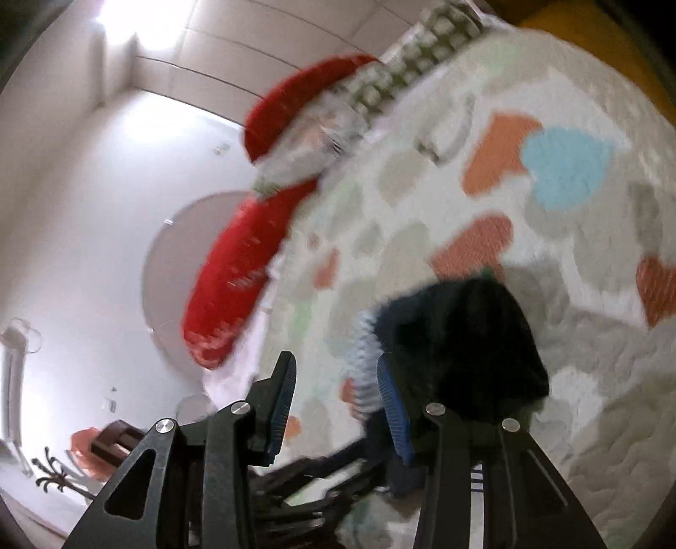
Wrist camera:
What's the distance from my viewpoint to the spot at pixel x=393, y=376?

The camera is 3.8 inches from the spot at pixel x=393, y=376.

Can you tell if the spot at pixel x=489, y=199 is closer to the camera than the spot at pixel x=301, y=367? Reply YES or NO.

YES

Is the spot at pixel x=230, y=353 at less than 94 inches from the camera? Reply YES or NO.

YES

